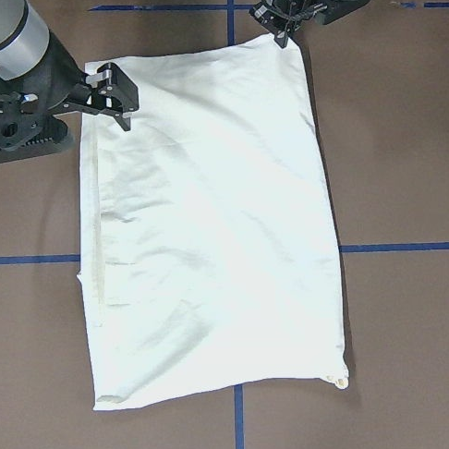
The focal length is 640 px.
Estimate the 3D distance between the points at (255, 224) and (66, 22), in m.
0.438
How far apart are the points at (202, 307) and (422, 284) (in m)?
0.285
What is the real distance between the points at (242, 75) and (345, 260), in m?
0.303
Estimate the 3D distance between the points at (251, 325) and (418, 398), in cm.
21.8
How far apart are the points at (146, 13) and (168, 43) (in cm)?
6.4
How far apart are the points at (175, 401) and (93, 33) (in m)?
0.547
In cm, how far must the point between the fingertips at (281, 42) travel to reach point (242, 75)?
7.6
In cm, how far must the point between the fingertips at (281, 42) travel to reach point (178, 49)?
15.8
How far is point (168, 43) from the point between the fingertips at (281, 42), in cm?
17.5
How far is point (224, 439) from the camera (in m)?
0.739
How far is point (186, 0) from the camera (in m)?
1.003
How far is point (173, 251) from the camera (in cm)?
82.5
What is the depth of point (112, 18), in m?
0.974
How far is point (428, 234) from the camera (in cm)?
85.5
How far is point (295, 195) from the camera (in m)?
0.855
